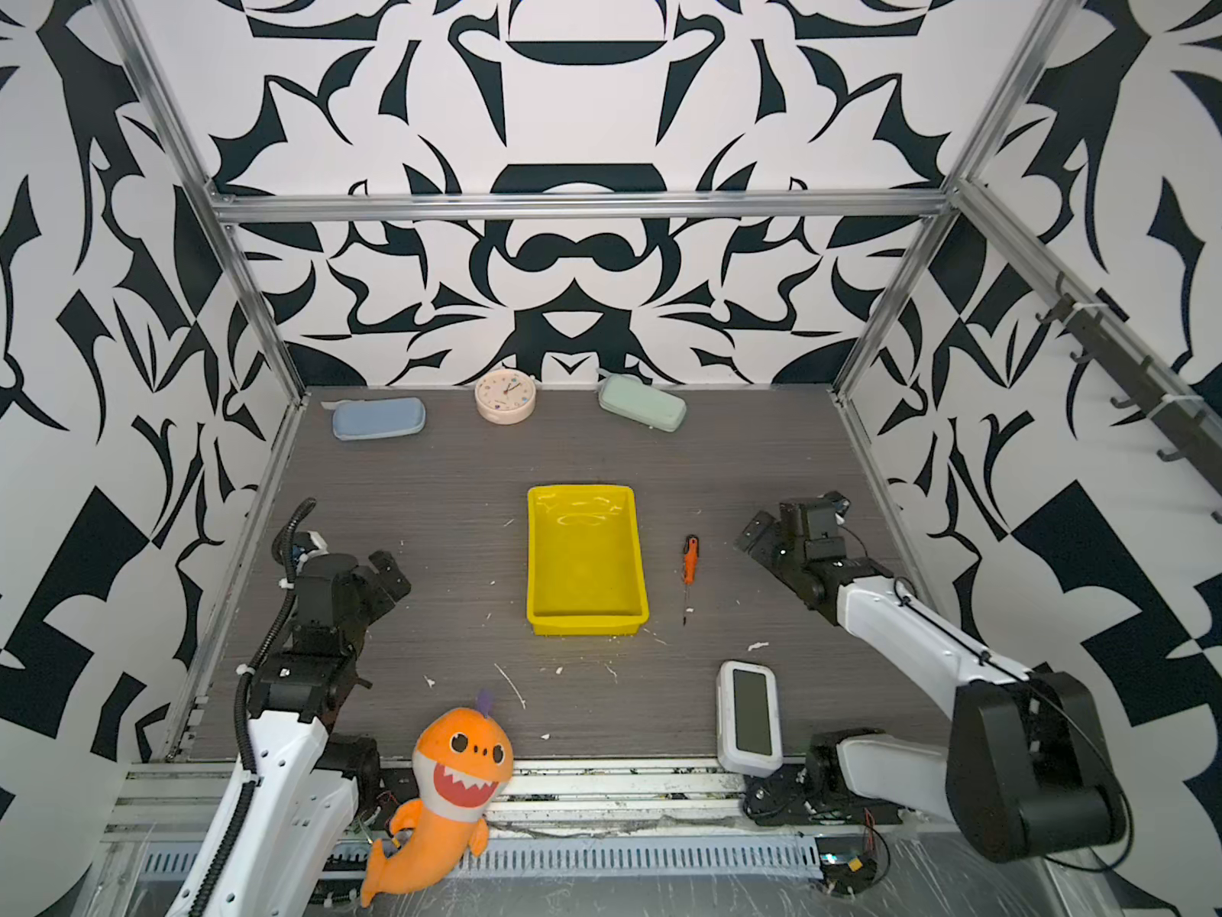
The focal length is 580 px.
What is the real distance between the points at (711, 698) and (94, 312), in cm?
97.1
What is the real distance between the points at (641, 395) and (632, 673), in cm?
56.4
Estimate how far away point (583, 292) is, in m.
1.11
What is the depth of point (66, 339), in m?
0.69
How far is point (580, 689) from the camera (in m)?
0.85
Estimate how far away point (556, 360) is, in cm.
123.0
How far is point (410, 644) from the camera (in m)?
0.90
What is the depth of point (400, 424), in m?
1.14
